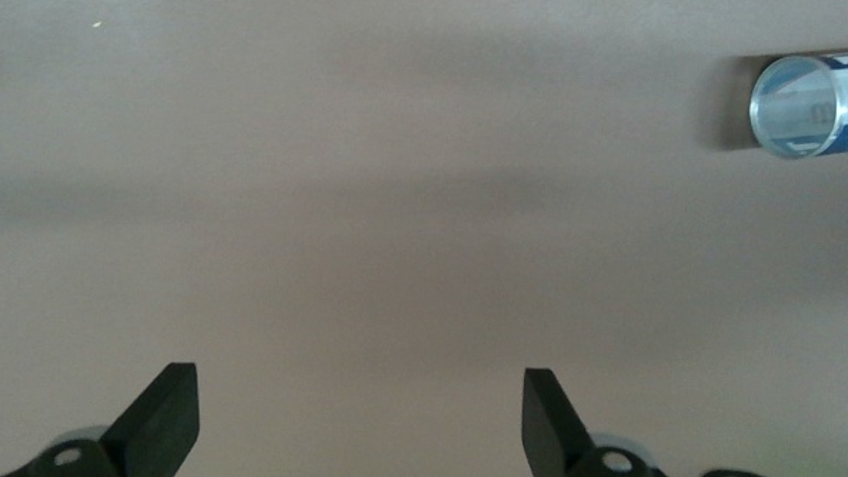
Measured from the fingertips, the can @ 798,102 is 44.1 centimetres away.
